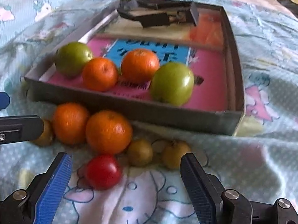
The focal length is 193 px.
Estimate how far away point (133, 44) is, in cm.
27.9
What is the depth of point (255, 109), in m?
0.18
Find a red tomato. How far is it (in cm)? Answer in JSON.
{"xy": [103, 172], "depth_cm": 14.5}
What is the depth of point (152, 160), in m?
0.16
